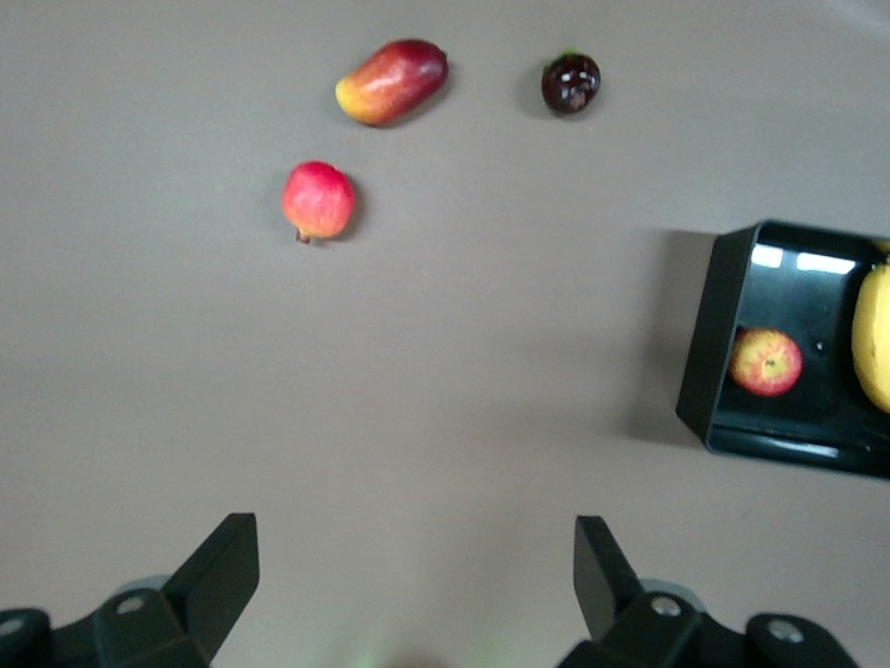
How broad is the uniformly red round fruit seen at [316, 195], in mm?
75 millimeters
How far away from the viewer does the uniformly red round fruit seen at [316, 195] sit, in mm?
552 millimeters
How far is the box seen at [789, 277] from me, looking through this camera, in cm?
62.3 centimeters
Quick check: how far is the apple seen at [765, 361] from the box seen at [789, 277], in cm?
12.4 centimeters
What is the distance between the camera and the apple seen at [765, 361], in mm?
570 millimeters
